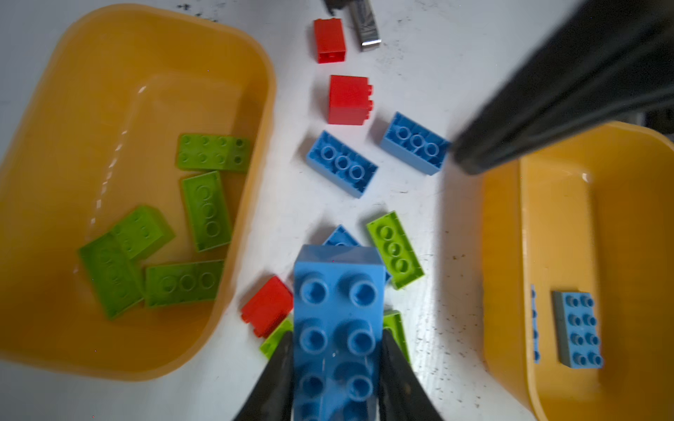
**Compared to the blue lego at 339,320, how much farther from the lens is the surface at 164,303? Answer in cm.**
11.7 cm

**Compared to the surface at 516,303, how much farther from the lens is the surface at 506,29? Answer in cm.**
11.3 cm

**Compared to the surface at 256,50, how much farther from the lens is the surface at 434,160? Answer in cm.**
5.2 cm

